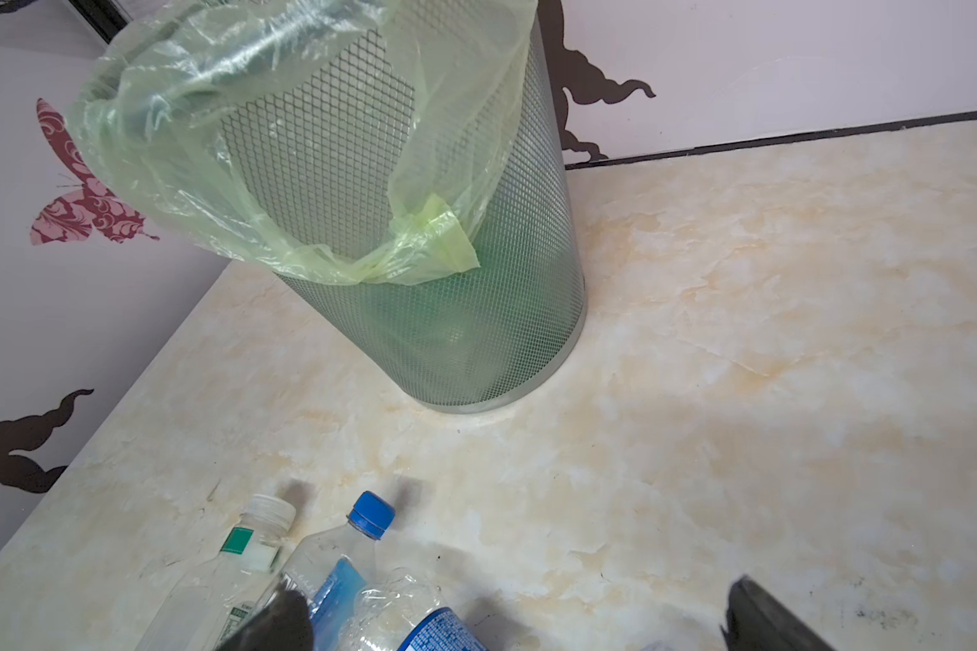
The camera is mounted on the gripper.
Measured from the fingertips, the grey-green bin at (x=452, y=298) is eight inches away.
